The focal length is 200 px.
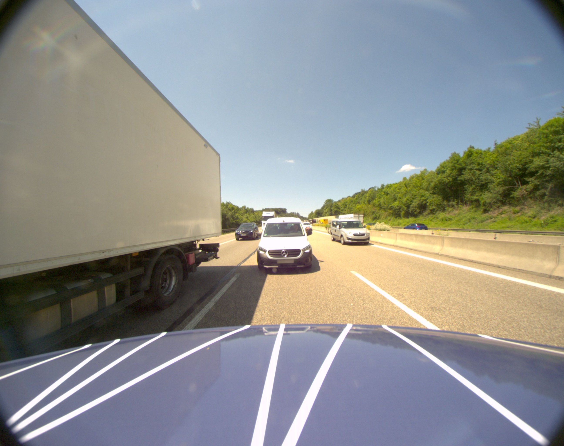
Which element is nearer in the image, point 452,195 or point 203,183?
point 203,183

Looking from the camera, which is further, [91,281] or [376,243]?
[376,243]

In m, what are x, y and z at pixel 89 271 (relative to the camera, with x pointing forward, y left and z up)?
(2.24, 2.19, -0.52)

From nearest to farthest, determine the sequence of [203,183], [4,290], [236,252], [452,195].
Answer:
1. [4,290]
2. [203,183]
3. [236,252]
4. [452,195]

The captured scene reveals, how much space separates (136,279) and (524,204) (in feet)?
158

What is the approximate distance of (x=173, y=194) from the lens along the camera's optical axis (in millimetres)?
3906

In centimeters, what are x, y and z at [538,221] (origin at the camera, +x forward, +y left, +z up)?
(2559, -3300, 46)

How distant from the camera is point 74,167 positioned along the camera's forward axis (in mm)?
2100

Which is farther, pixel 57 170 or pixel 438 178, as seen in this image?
pixel 438 178

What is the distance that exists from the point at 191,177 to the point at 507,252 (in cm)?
920

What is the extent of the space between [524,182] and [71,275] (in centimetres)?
5089

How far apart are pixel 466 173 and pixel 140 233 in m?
54.5

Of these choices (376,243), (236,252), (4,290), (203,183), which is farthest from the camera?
(376,243)

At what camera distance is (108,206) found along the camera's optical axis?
248cm

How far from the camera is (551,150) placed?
27260 millimetres

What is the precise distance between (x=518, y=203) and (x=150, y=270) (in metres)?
49.1

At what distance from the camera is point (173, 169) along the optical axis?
399 cm

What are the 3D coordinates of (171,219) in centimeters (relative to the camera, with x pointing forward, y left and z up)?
(385, 218, 11)

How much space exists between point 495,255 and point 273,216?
3531 centimetres

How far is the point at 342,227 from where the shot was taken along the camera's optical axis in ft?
53.7

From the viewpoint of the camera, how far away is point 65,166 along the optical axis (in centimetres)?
201

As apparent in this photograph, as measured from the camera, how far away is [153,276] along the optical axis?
3.37m

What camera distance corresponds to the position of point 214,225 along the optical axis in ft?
20.2
